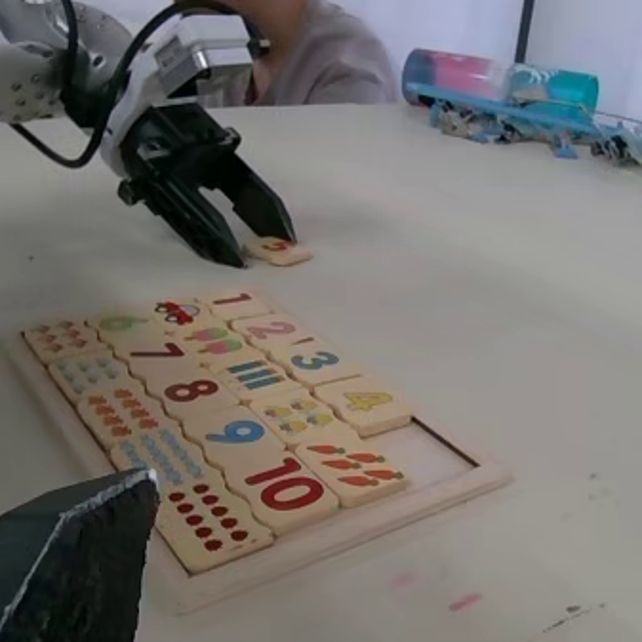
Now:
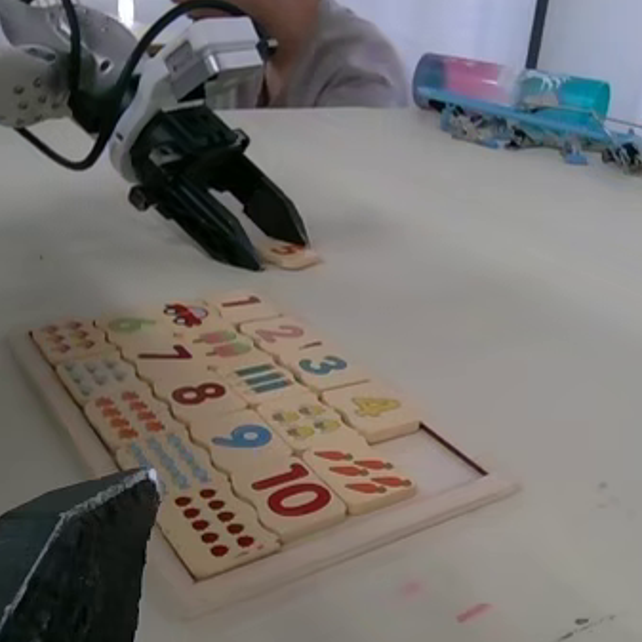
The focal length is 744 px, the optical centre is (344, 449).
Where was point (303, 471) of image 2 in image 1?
[296, 465]
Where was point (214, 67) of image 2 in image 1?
[202, 63]
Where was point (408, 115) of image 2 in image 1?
[398, 110]
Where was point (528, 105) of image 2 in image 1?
[517, 99]
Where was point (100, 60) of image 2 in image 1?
[93, 55]
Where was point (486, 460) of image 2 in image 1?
[478, 452]
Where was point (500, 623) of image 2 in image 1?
[492, 613]
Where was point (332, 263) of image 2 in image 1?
[322, 259]
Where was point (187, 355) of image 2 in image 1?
[179, 352]
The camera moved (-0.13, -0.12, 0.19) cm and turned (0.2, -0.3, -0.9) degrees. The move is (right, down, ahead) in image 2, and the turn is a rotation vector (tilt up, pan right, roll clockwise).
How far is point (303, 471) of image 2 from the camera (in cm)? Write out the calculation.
Match in image 1: (296, 465)
Lens distortion: small
With the camera's turn undone = (296, 465) rotated by (-0.2, 0.3, 0.9) degrees = (300, 467)
Shift in y = 467 - 471 = -4 px, too small to triangulate
Depth by eye ~ 25.7 cm
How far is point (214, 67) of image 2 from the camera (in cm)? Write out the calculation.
Match in image 1: (202, 63)
Lens distortion: small
With the camera's turn undone = (202, 63) rotated by (-0.2, 0.3, 0.9) degrees = (212, 65)
Shift in x = 212 - 214 = -2 px, too small to triangulate
Depth by eye ~ 39.4 cm
